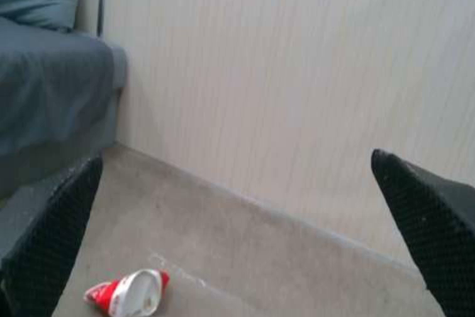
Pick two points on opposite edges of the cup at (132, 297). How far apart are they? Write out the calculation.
Real span ≈ 13.4 cm
Edges: (98, 309), (167, 285)
Span in pixels = √((167 − 98)² + (309 − 285)²) = 73 px
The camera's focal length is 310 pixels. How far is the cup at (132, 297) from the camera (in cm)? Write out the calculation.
Distance from the camera = focal length × real span ÷ span in pixels = 310 × 13.4 ÷ 73 = 56.9 cm
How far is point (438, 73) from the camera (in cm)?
81.8
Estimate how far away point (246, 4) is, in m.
0.951
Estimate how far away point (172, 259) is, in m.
0.743
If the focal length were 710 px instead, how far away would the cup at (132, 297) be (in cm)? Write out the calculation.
Distance from the camera = focal length × real span ÷ span in pixels = 710 × 13.4 ÷ 73 = 130.3 cm
